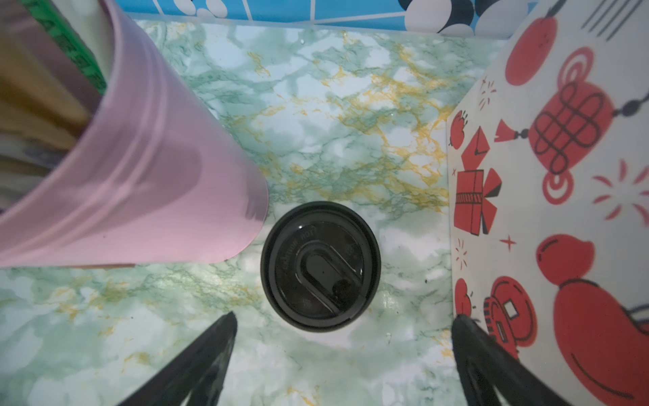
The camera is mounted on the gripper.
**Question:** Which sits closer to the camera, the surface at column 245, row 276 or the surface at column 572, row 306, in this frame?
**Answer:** the surface at column 572, row 306

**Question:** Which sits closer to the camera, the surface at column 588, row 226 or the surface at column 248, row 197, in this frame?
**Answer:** the surface at column 588, row 226

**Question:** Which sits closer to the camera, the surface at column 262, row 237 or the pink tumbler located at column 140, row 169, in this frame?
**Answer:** the pink tumbler located at column 140, row 169

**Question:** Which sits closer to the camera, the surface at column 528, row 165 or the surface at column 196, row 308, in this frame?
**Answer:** the surface at column 528, row 165

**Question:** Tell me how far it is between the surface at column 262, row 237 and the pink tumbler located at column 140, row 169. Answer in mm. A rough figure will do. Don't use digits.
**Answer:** one hundred thirty-five millimetres

